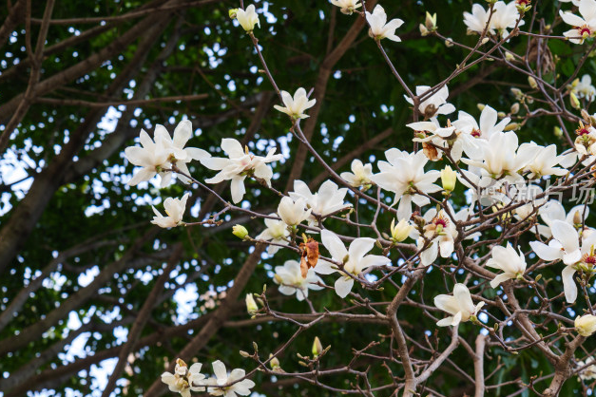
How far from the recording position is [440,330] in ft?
10.6

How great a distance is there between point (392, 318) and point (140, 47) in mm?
2535

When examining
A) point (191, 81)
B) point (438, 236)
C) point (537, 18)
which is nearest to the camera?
point (438, 236)

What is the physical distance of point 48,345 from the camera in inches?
194

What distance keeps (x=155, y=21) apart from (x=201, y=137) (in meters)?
1.22

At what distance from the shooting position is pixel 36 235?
4218 mm

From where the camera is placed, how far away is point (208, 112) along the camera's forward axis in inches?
153

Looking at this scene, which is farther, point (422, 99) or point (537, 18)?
point (537, 18)

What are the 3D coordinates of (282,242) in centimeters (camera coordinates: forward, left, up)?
(153, 3, -9)

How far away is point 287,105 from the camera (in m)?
1.51

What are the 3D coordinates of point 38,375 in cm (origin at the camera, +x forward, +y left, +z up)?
(347, 121, -82)

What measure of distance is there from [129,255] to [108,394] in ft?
2.78

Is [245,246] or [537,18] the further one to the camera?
[245,246]

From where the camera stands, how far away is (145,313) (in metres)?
3.33

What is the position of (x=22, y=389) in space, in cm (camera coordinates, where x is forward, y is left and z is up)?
(335, 124, -86)

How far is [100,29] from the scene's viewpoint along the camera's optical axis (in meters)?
2.91

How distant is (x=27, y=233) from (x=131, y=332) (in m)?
0.69

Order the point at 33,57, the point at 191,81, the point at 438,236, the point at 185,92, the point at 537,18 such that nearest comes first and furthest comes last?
the point at 438,236
the point at 33,57
the point at 537,18
the point at 191,81
the point at 185,92

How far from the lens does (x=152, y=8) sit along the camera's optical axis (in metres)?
2.99

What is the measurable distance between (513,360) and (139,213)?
2691 mm

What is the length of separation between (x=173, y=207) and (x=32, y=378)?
2.39 meters

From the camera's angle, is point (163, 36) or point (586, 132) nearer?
point (586, 132)

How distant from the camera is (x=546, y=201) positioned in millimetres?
1547
